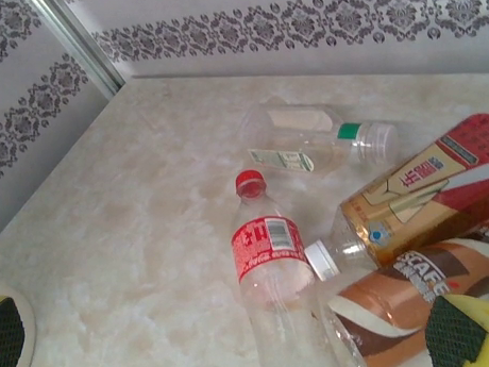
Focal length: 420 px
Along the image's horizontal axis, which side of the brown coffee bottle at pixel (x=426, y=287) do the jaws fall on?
left
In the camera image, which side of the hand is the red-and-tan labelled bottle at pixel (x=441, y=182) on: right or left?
right
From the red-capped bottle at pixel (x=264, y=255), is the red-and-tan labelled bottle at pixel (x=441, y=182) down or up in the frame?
up
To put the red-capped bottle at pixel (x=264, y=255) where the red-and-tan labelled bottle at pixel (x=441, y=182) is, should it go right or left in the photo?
right
